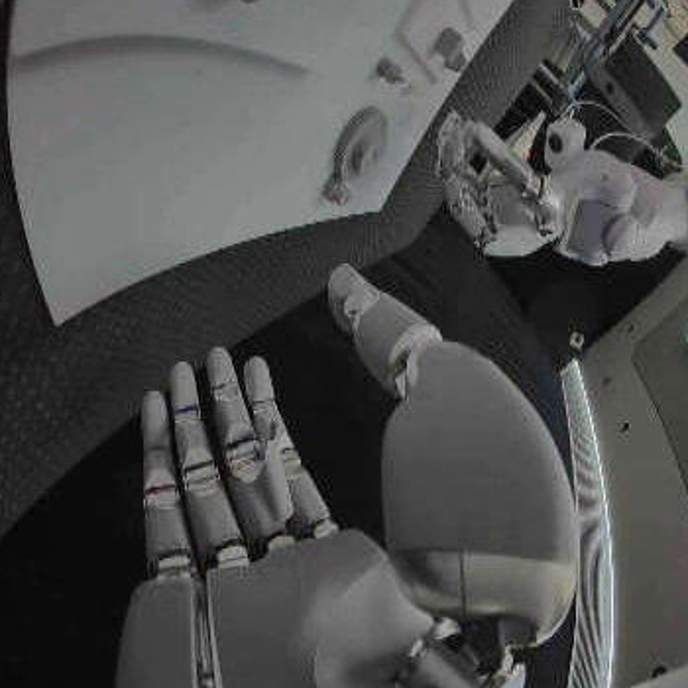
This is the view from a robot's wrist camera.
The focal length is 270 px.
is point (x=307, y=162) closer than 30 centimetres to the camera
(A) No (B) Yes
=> B
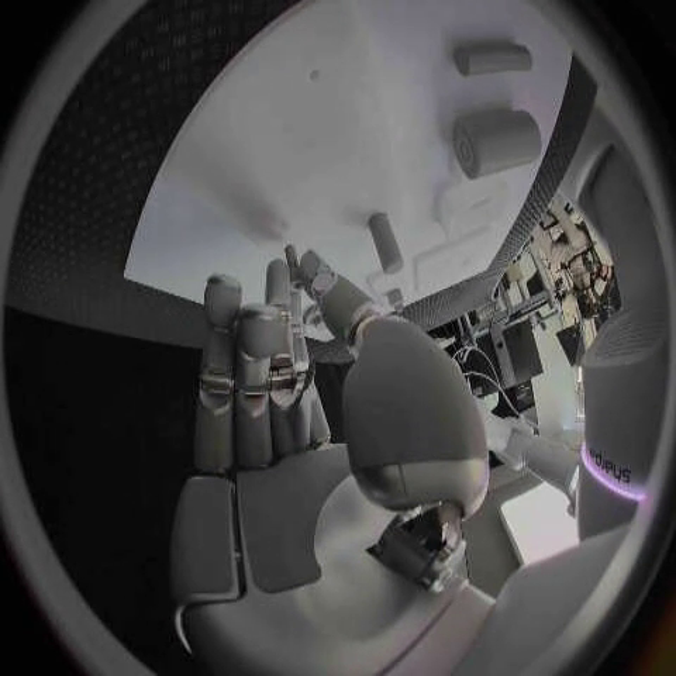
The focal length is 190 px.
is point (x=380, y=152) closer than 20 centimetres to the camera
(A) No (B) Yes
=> B
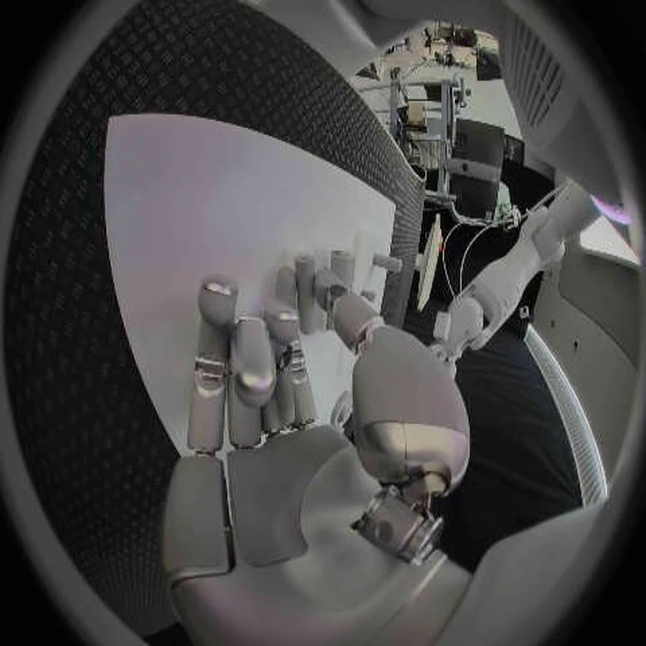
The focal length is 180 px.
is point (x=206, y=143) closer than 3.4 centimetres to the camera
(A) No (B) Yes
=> A
